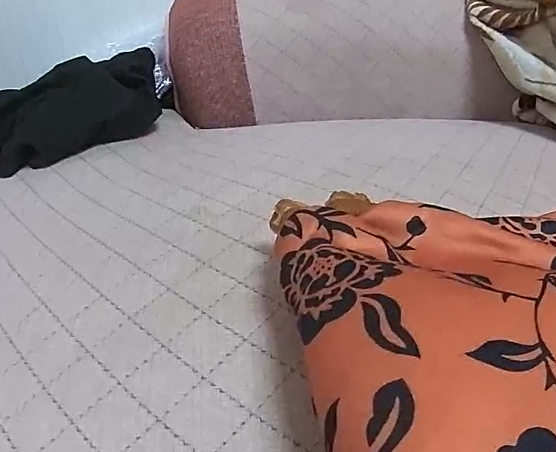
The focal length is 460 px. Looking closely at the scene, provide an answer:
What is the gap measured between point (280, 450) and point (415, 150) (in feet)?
1.195

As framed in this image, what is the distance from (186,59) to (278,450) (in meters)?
0.527

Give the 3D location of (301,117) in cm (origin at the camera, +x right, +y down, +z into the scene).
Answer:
(3.2, -14.2, 58.1)

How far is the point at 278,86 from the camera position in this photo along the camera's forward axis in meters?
0.567

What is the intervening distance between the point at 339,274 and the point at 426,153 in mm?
297

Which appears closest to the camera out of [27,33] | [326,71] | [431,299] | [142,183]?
[431,299]

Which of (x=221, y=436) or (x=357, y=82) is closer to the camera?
(x=221, y=436)

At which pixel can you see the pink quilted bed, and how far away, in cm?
[111,339], 24.1 cm

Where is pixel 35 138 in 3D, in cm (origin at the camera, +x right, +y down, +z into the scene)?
(-27.0, -11.5, 46.6)

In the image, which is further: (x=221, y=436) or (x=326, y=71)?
(x=326, y=71)

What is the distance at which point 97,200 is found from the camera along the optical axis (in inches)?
16.09

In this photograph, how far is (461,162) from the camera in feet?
1.429

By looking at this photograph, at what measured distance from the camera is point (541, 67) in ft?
1.575

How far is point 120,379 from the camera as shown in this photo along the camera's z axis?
0.214m

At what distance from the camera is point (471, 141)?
48.5 cm

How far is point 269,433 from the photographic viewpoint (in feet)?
0.600

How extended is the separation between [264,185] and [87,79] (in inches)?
11.41

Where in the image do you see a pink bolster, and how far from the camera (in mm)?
[340, 50], 556 mm

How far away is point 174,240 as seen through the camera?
1.081 ft

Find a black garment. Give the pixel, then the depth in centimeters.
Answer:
(51,119), 47.8 centimeters
